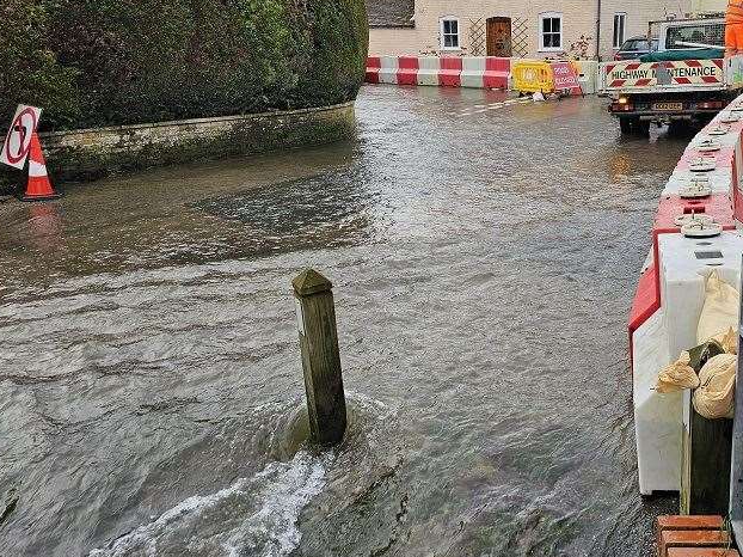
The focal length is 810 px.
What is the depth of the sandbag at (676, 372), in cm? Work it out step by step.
Opposite edges: (656, 379), (698, 379)
True size ≈ 16.0 cm
Size in pixels = 698 − 656 = 42 px
Distance from the camera = focal length × true size / size in pixels = 810 × 16.0 / 42 = 308.6 cm
